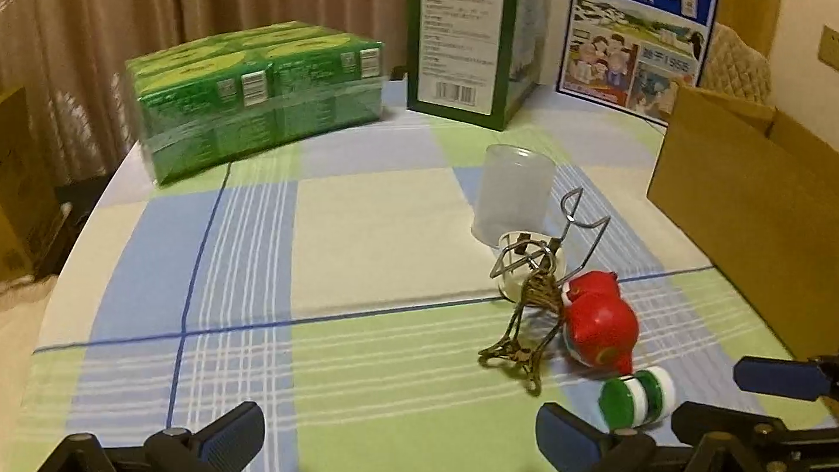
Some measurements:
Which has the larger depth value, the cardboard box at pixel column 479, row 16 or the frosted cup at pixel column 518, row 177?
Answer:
The cardboard box.
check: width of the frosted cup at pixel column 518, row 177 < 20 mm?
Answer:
No.
